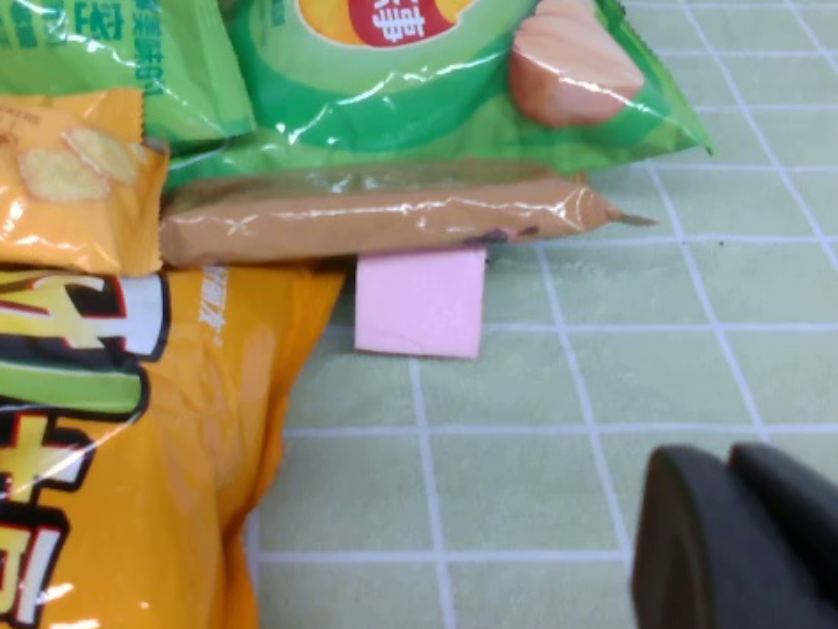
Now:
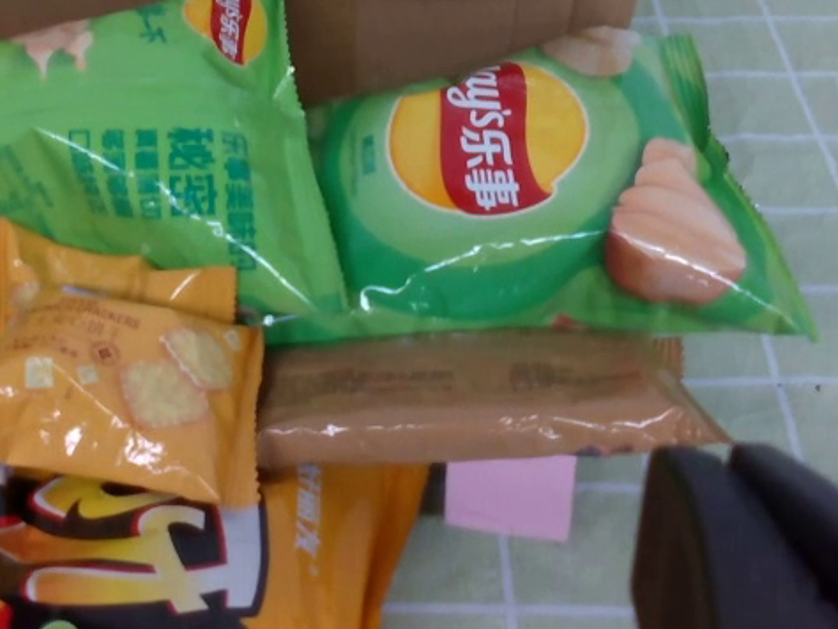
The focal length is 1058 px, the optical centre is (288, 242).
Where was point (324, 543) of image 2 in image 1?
[229, 324]
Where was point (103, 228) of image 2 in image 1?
[6, 70]
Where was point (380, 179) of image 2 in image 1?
[290, 28]
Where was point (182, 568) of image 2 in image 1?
[79, 315]
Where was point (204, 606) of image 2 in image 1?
[100, 346]
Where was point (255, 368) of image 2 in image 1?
[161, 180]
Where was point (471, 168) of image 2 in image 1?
[378, 9]
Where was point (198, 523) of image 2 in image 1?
[97, 287]
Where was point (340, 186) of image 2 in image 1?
[249, 40]
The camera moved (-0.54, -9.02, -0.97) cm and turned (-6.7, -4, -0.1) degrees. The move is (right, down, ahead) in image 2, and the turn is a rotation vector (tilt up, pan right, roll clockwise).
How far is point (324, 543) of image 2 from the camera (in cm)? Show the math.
In image 1: (229, 324)
Lens distortion: small
Corrected for the turn = (229, 324) rotated by (6.7, 4, 0.1) degrees = (303, 200)
Disparity in y = 200 − 543 = -343 px
Pixels from centre = 200 − 242 = -42 px
Depth = (focal length × move down − pixels from centre × move ahead) / disparity = (1058 × (-9.02) − (-42) × (-0.97)) / (-343) = (-9543.16 − 40.74) / (-343) = -9583.9 / (-343) = 27.9 cm
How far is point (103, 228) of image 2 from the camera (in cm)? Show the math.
In image 1: (6, 70)
Lens distortion: small
Corrected for the turn = (6, 70) rotated by (6.7, 4, 0.1) degrees = (78, -57)
Disparity in y = -57 − 228 = -285 px
Pixels from centre = -57 − 242 = -299 px
Depth = (focal length × move down − pixels from centre × move ahead) / disparity = (1058 × (-9.02) − (-299) × (-0.97)) / (-285) = (-9543.16 − 290.03) / (-285) = -9833.19 / (-285) = 34.5 cm
